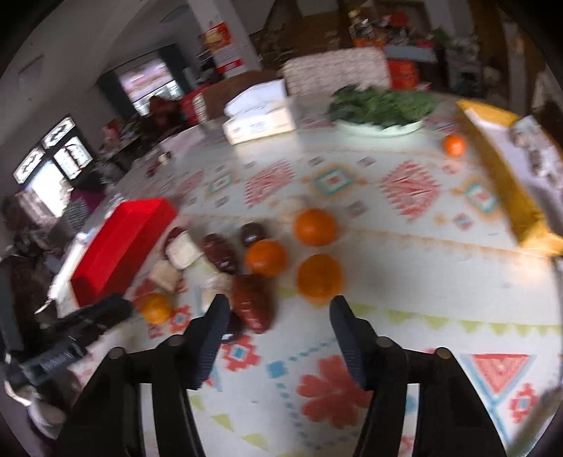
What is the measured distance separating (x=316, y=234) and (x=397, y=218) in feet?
0.278

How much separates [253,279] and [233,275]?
3.1 cm

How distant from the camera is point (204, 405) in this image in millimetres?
132

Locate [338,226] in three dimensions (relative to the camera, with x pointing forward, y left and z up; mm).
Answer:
(202, -58, 16)

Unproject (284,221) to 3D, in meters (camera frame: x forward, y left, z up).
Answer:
(0.218, -0.007, 0.021)

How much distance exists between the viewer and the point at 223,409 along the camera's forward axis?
0.418 ft

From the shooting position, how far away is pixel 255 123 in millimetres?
374

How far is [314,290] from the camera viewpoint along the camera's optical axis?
144 millimetres

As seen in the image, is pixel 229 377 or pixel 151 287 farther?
pixel 151 287

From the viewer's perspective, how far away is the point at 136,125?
2.701 metres

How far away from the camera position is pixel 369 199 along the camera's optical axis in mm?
209

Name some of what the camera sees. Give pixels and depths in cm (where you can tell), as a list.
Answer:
- dark date (251,303): 15.0 cm
- yellow box (507,182)

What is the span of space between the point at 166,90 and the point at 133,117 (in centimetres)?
219.9

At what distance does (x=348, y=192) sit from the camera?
0.226 meters

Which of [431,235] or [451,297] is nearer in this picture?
[451,297]

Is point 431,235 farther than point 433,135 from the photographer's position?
No

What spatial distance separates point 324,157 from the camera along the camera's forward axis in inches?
11.19

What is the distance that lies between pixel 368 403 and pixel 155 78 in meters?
6.973
